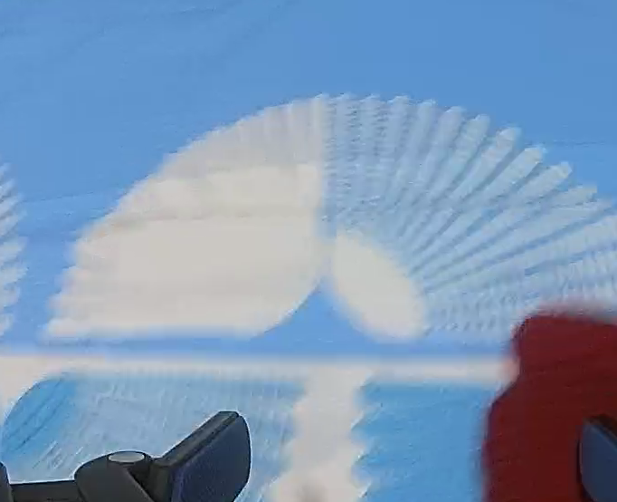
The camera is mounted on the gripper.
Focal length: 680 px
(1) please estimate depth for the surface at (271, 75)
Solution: Its depth is about 0.370 meters.
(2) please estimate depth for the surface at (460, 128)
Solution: Its depth is about 0.319 meters.
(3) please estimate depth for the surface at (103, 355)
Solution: Its depth is about 0.284 meters.
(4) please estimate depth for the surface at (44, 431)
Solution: Its depth is about 0.268 meters.
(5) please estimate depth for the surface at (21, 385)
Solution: Its depth is about 0.285 meters.
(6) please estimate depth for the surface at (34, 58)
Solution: Its depth is about 0.445 meters.
